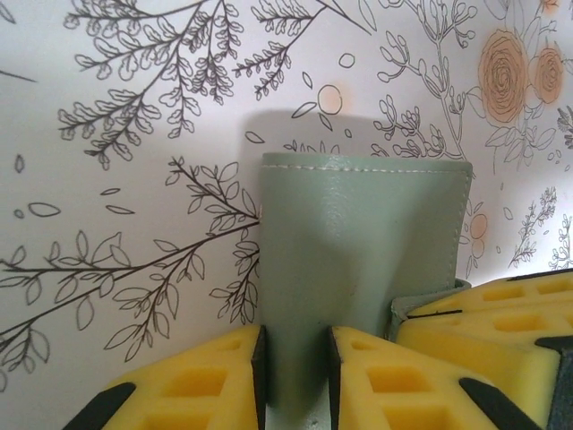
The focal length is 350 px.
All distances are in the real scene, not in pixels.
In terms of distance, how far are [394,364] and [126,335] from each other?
2.37 inches

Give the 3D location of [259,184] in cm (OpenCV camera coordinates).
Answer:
(-0.8, -0.8, 9.5)

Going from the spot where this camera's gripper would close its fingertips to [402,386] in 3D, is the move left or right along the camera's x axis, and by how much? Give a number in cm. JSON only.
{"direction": "right", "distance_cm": 2.1}

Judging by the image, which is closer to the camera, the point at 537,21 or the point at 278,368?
the point at 278,368

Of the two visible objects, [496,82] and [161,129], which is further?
[496,82]

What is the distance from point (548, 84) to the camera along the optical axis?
0.17 m

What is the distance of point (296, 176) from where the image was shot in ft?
0.26

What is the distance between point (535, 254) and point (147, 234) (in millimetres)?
194

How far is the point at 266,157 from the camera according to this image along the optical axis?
8.7cm

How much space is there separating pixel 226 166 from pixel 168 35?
0.03 meters

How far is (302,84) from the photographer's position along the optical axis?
9.9 cm

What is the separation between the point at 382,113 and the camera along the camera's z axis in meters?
0.12

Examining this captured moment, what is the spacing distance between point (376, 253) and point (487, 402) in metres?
0.04

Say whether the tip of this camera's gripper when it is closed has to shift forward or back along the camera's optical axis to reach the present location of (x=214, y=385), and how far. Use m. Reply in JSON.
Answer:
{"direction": "back", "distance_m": 0.024}

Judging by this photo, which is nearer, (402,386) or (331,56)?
(402,386)

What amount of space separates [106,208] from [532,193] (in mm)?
190

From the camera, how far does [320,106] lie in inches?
4.04

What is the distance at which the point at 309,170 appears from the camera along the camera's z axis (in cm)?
8.0

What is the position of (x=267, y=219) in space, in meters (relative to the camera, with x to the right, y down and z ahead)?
(-0.006, 0.001, 0.086)

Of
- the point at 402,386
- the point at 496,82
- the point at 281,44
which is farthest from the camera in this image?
the point at 496,82

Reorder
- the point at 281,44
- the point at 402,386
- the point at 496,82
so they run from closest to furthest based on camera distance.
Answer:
1. the point at 402,386
2. the point at 281,44
3. the point at 496,82

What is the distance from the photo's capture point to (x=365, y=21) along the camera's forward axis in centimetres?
10.8

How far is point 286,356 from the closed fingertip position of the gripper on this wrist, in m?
0.006

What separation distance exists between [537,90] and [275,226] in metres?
0.16

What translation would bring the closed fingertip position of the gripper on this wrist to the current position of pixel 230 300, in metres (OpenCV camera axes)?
(-0.018, -0.011, 0.000)

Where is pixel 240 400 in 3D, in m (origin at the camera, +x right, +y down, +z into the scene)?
(-0.009, 0.034, 0.063)

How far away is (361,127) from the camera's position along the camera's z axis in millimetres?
111
